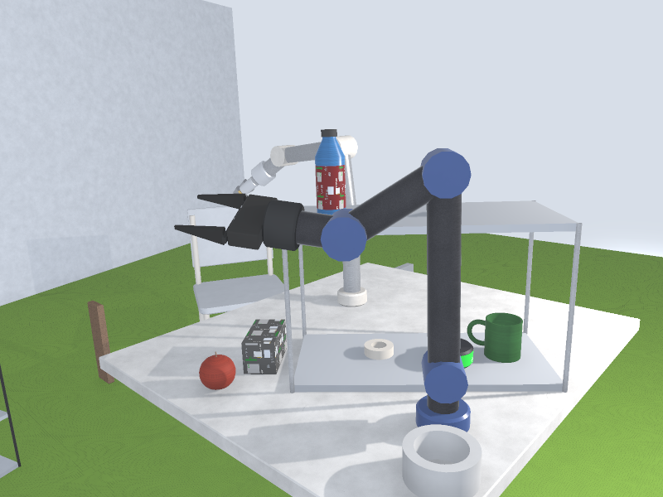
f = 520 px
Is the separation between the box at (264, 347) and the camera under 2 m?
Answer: yes
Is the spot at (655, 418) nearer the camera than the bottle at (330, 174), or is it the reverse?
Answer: the bottle at (330, 174)
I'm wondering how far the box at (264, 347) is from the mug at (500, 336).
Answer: 0.460 m
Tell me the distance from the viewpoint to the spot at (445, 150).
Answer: 0.734 m
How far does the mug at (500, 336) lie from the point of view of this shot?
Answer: 1.018 m
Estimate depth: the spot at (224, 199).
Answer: 0.836 m
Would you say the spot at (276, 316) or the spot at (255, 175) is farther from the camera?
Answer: the spot at (255, 175)
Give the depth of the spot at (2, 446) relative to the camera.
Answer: 2.162 m
